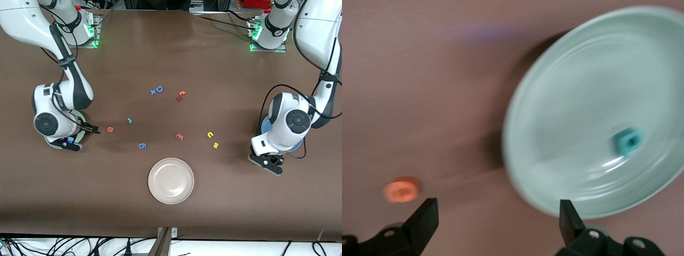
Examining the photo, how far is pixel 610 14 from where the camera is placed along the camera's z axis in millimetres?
141

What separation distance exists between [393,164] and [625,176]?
242 mm

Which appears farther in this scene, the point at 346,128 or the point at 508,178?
the point at 508,178

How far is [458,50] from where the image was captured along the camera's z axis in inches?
6.35

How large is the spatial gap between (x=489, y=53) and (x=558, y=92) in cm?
6.7

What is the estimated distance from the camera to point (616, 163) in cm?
22.4

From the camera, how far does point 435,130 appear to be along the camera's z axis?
18.4 centimetres

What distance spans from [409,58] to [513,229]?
213 millimetres

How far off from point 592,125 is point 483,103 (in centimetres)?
10.6

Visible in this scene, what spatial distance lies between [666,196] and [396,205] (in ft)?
1.062

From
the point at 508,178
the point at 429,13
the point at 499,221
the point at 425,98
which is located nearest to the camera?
the point at 429,13

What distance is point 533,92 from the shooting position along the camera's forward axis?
172 millimetres

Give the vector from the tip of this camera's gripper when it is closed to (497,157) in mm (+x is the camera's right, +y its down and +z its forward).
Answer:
(-6, -32, 41)

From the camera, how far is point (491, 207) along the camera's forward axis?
0.754 feet

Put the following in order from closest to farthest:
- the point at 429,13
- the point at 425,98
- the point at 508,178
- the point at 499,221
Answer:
the point at 429,13, the point at 425,98, the point at 508,178, the point at 499,221

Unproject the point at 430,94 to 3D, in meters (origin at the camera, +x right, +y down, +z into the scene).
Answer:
(-0.069, -0.028, 0.171)

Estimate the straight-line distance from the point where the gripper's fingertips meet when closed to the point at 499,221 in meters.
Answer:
0.090

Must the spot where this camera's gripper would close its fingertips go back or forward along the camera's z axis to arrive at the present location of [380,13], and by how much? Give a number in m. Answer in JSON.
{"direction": "back", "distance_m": 0.019}

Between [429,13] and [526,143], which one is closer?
[429,13]

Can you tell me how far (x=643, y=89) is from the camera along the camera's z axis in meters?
0.194

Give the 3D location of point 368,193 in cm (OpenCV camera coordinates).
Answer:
(-14.3, 6.3, 20.0)

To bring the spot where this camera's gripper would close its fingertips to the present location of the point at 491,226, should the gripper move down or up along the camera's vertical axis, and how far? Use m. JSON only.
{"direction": "down", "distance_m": 0.055}

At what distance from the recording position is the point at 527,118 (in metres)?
0.180

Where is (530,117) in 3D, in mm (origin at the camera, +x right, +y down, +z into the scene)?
(14, -10, 182)

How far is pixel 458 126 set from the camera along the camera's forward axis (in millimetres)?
186

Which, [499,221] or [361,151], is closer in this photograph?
[361,151]

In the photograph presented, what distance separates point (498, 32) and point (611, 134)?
14.5 centimetres
